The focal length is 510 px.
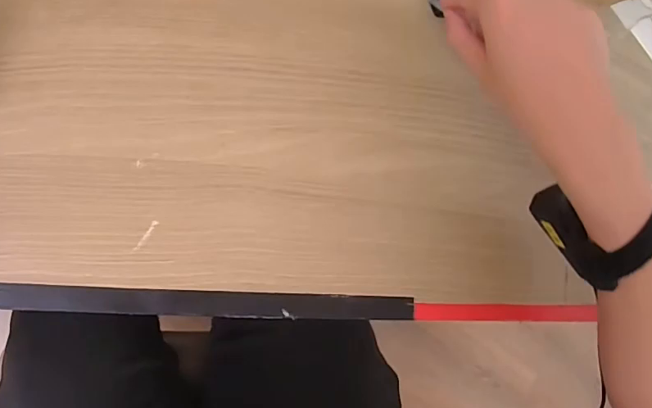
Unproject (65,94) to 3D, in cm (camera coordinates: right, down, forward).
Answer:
(-14.8, -6.9, 26.5)

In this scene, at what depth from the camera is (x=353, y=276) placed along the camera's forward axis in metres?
0.322

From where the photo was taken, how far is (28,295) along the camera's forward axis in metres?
0.246

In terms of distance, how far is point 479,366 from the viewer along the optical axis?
4.093 ft

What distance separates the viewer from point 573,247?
0.311 metres

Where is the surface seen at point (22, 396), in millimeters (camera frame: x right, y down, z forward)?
(-283, 178, 389)

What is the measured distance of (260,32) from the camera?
0.314m

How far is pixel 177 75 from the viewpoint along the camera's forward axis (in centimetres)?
29.0

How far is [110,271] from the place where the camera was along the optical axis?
266 millimetres

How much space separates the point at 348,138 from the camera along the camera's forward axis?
1.078ft

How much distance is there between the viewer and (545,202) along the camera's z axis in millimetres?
335
